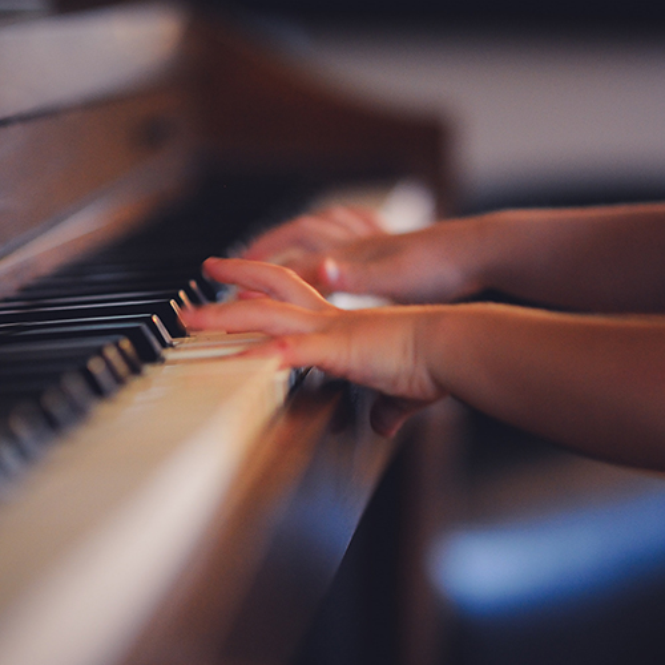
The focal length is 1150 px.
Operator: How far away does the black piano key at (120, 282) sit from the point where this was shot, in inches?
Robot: 18.9 inches
